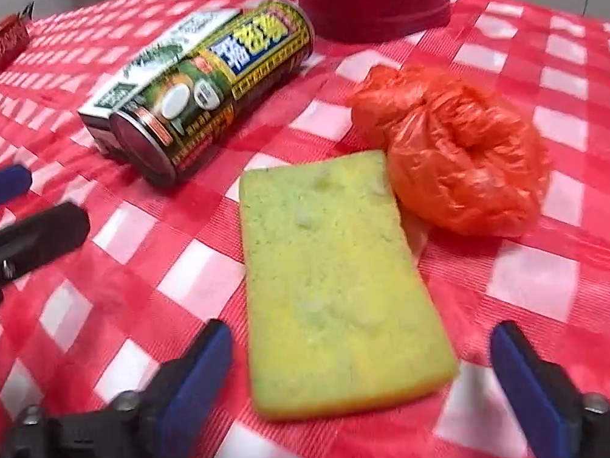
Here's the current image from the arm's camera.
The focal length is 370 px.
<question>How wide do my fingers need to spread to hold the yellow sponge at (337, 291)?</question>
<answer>2.3 inches</answer>
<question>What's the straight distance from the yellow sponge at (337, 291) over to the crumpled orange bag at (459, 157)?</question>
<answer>2.5 inches</answer>
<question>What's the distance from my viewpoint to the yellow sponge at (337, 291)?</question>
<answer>4.8 inches</answer>
